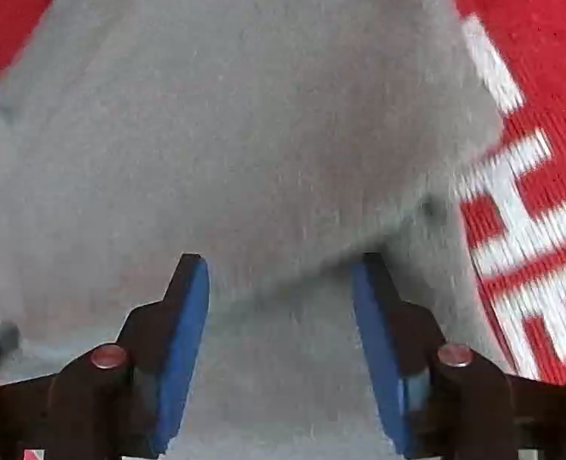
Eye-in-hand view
| the surface at (230, 313) depth beyond the surface at (478, 186) | 0.040 metres |
| camera depth of the surface at (173, 184) | 0.184 metres |
| lens-to-surface at (142, 11) distance | 0.192 metres |
